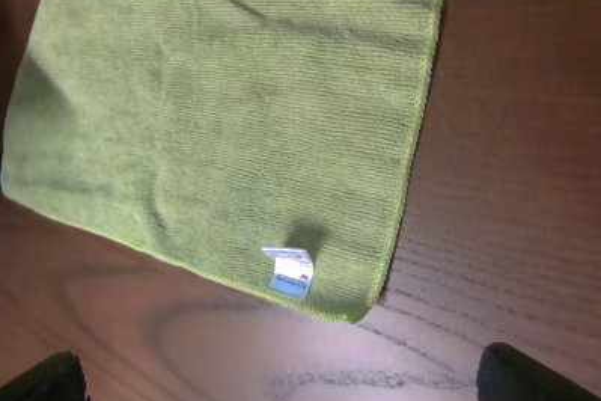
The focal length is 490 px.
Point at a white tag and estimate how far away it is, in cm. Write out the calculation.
Pixel: (291, 284)
Opposite edges: (288, 249), (288, 296)
Size in the image = 296 − 249 = 47 px
Physical size ≈ 2.4 cm
Distance from the camera = focal length × physical size / size in the image = 490 × 2.4 / 47 = 25.0 cm
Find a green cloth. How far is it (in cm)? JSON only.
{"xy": [220, 97], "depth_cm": 26.0}
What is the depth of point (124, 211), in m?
0.311
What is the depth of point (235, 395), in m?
0.281
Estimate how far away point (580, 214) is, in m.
0.180
